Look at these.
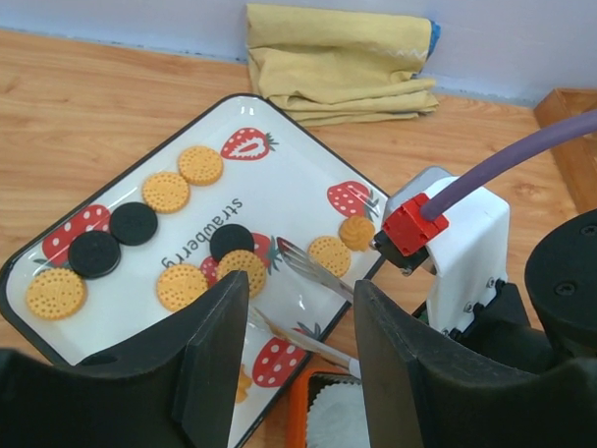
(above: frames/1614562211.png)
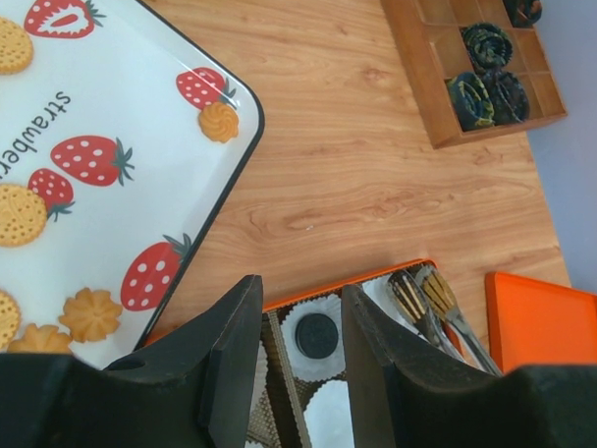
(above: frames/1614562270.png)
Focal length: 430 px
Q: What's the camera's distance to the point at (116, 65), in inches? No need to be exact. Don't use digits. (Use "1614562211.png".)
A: twenty inches
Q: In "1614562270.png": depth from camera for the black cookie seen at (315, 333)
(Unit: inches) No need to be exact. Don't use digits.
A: seventeen inches
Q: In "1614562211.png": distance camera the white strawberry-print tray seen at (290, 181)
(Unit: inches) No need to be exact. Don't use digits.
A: nineteen inches
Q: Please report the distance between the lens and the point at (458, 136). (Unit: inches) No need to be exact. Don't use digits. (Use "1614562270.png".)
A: twenty-three inches
